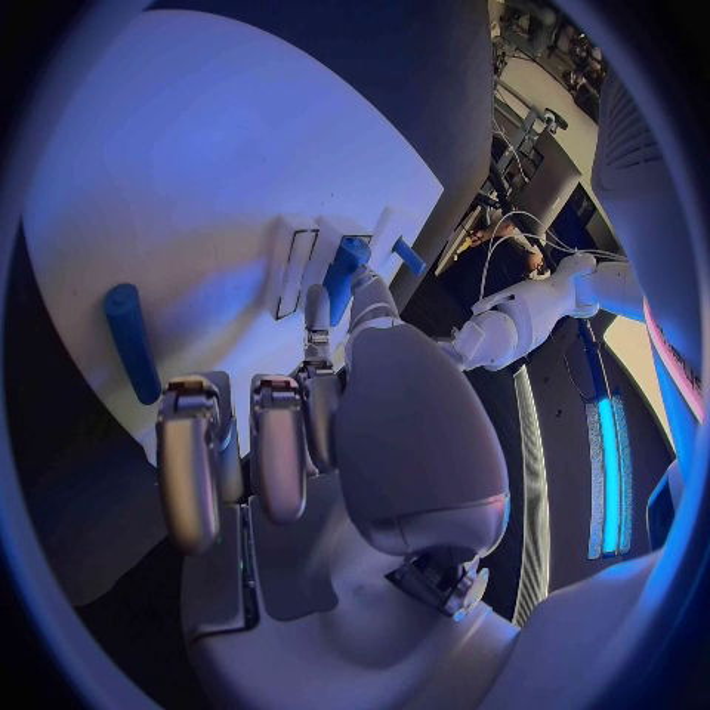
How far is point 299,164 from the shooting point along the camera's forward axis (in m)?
0.08

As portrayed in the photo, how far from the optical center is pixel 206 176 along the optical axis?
5.1 centimetres

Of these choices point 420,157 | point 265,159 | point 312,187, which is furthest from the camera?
point 420,157

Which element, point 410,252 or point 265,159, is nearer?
point 265,159

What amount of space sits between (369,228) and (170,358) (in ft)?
0.55

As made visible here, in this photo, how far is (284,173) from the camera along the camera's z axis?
0.08 m

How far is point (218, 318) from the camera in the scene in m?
0.10

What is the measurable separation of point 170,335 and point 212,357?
37 millimetres

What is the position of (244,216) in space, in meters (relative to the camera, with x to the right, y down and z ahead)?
(-0.048, -0.051, 0.076)

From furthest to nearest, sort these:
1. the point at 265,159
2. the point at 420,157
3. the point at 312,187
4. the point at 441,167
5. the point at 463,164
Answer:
the point at 463,164 → the point at 441,167 → the point at 420,157 → the point at 312,187 → the point at 265,159

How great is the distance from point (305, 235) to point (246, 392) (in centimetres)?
13.5

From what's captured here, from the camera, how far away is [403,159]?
13.1 cm

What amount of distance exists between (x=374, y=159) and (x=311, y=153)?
0.184 ft

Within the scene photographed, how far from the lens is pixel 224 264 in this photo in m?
0.08

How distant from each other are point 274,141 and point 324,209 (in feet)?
0.17

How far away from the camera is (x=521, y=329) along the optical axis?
279mm

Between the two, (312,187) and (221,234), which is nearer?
(221,234)

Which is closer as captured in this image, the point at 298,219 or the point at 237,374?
the point at 298,219

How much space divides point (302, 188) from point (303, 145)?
0.064 ft

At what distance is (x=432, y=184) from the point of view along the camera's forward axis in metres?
0.21

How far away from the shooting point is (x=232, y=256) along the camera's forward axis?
0.278 ft

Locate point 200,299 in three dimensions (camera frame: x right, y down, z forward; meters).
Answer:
(-0.075, -0.022, 0.083)

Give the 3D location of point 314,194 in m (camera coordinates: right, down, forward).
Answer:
(-0.020, -0.073, 0.098)
